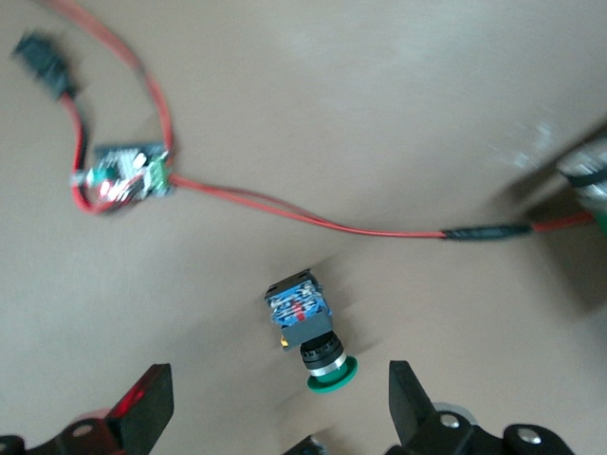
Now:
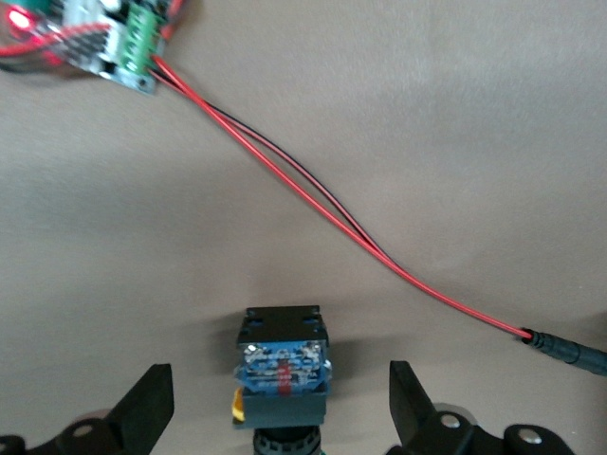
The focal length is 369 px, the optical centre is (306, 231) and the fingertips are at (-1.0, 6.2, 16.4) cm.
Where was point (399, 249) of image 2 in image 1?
[340, 216]
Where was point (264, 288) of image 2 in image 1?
[273, 271]
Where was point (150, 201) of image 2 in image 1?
[194, 248]
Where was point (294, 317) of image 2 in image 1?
[294, 278]
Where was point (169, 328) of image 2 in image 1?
[231, 313]
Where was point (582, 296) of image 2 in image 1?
[468, 195]
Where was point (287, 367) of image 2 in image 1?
[295, 303]
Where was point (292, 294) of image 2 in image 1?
[290, 266]
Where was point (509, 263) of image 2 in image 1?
[410, 195]
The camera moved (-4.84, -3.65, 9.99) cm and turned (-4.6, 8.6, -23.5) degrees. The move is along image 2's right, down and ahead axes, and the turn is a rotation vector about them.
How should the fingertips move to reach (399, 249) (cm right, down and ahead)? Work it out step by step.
Match in image 1: (340, 216)
Lens distortion: small
With the camera's turn undone = (340, 216) rotated by (4.6, -8.6, 23.5) degrees = (295, 191)
Parallax in x = 295 − 399 = -104 px
Pixels from centre = 295 − 306 = -11 px
Depth = (focal length × move right − pixels from centre × move ahead) ÷ parallax = (369 × (-4.84) − (-11) × 9.99) ÷ (-104) = (-1785.96 − (-109.89)) ÷ (-104) = -1676.07 ÷ (-104) = 16.1 cm
Right of the camera = (x − centre x) × depth ÷ focal length = (399 − 306) × 16.1 ÷ 369 = 4.1 cm
Down from the camera = (y − centre y) × depth ÷ focal length = (249 − 231) × 16.1 ÷ 369 = 0.8 cm
From the fingertips = (right, down, depth) − fingertips = (4.1, 0.8, 16.1) − (-1.0, 6.2, 16.4) = (5.1, -5.4, -0.3) cm
Between the fingers? no
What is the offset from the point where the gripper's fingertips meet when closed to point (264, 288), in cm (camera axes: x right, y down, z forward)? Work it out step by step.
Match in image 1: (273, 271)
Lens distortion: small
With the camera's turn undone = (273, 271) rotated by (4.6, -8.6, 23.5) degrees = (210, 214)
Parallax in y = 214 − 288 = -74 px
Pixels from centre = 214 − 231 = -17 px
Depth = (focal length × move down − pixels from centre × move ahead) ÷ parallax = (369 × (-3.65) − (-17) × 9.99) ÷ (-74) = (-1346.85 − (-169.83)) ÷ (-74) = -1177.02 ÷ (-74) = 15.9 cm
Right of the camera = (x − centre x) × depth ÷ focal length = (264 − 306) × 15.9 ÷ 369 = -1.8 cm
Down from the camera = (y − centre y) × depth ÷ focal length = (288 − 231) × 15.9 ÷ 369 = 2.5 cm
From the fingertips = (right, down, depth) − fingertips = (-1.8, 2.5, 15.9) − (-1.0, 6.2, 16.4) = (-0.8, -3.7, -0.5) cm
Between the fingers? no
